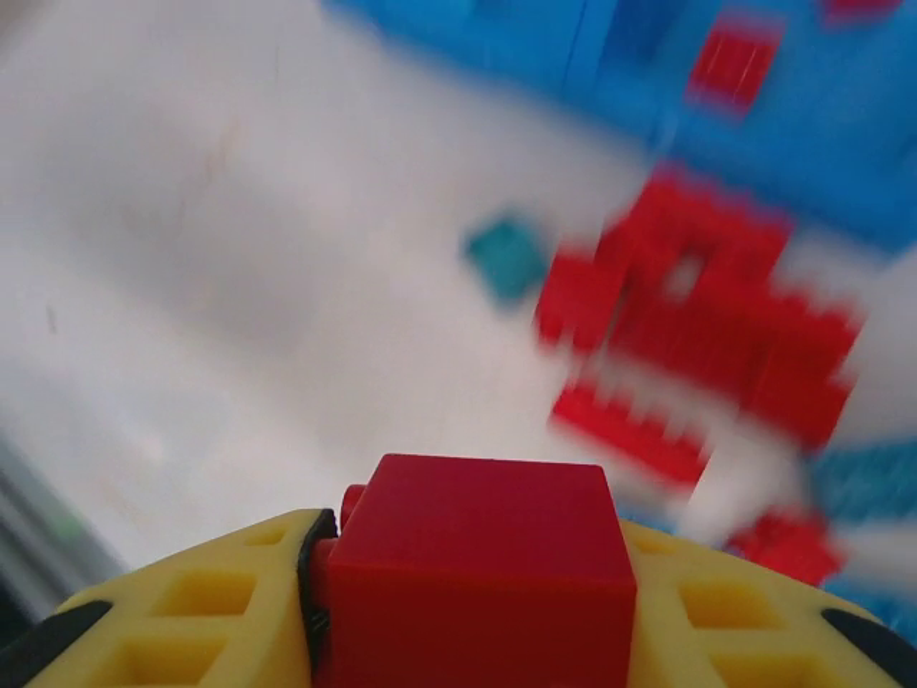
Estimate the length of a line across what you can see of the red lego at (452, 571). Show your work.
Real size ≈ 3.4 cm
Edges: (330, 571), (631, 571)
Apparent size = 631 − 330 = 301 px
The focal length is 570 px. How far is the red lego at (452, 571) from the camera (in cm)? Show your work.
Distance from the camera = focal length × real size / apparent size = 570 × 3.4 / 301 = 6.4 cm
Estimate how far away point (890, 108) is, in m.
0.268
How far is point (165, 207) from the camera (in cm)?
33.6
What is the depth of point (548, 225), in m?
0.290
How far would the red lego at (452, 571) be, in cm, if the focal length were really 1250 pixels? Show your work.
Distance from the camera = focal length × real size / apparent size = 1250 × 3.4 / 301 = 14.1 cm
